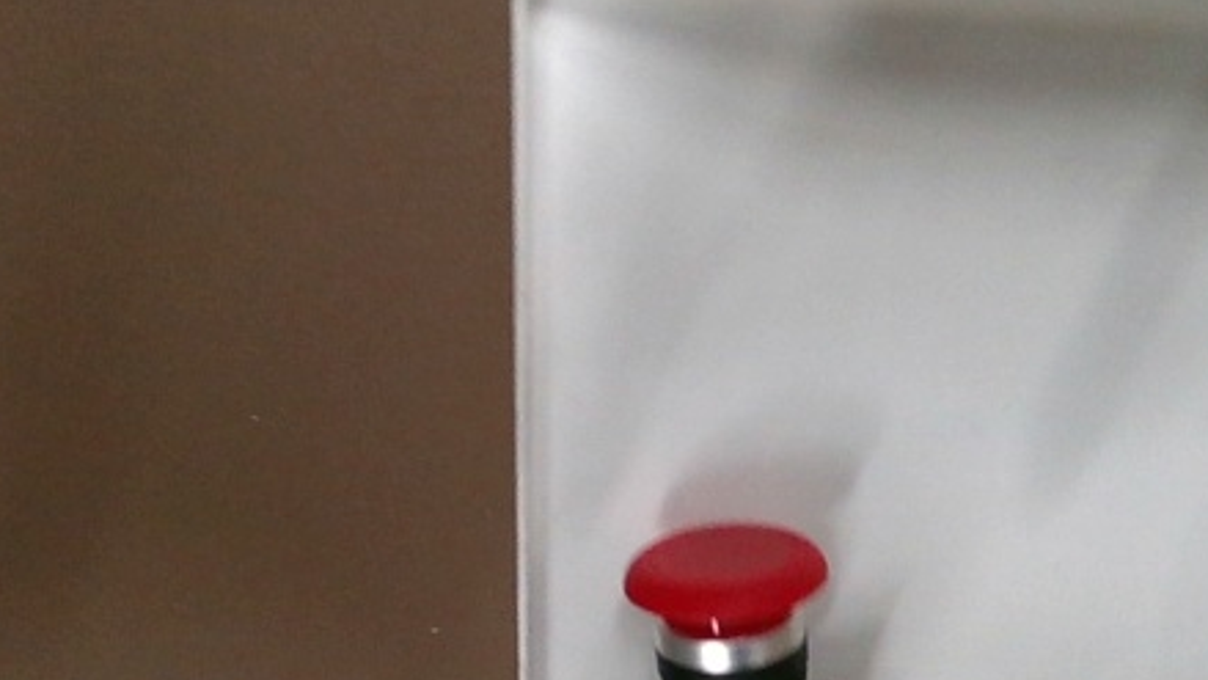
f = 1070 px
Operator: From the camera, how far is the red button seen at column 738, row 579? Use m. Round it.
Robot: around 0.21 m
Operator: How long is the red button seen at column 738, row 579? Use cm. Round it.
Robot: around 4 cm
